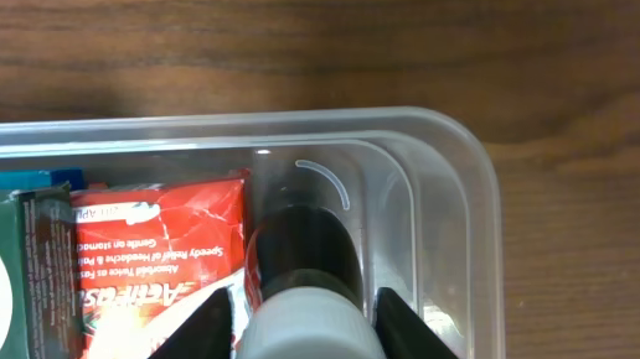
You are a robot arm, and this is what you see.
Seen from the camera, which is farther off, the spot at (x=118, y=295) or the spot at (x=226, y=128)?
Answer: the spot at (x=226, y=128)
Which is closer: the spot at (x=156, y=208), the spot at (x=491, y=248)?
Answer: the spot at (x=156, y=208)
Which sits further from the lens, the spot at (x=528, y=269) or the spot at (x=120, y=352)?
Answer: the spot at (x=528, y=269)
Need depth of the spot at (x=220, y=322) from the camera.
Answer: approximately 7.7 cm
